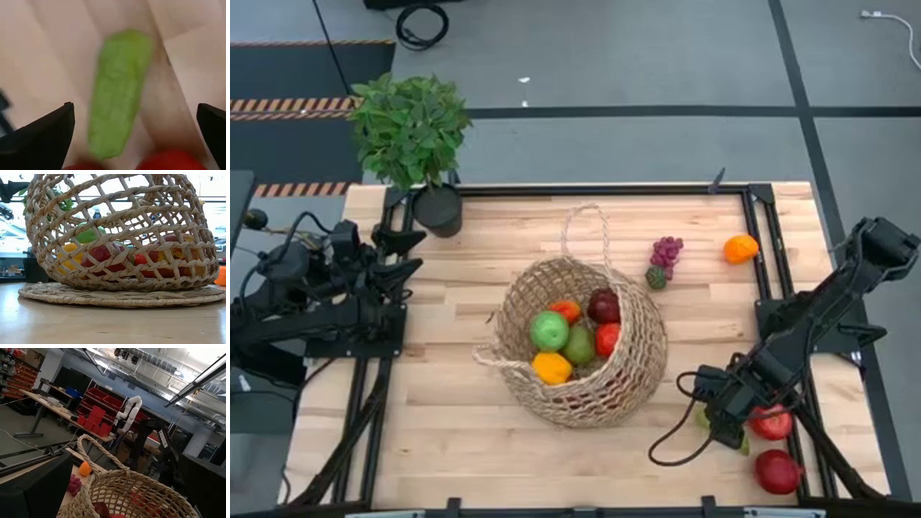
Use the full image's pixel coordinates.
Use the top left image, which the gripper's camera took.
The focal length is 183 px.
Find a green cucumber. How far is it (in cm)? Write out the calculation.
Pixel: (116, 92)
Opposite edges: (93, 88), (139, 100)
Apparent size = sqrt((139 - 93)**2 + (100 - 88)**2) = 48 px
Actual size ~ 3.7 cm
Depth = focal length * actual size / apparent size = 183 * 3.7 / 48 = 14.1 cm
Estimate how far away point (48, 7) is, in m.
0.152
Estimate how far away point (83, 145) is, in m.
0.199
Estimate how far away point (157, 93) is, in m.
0.160
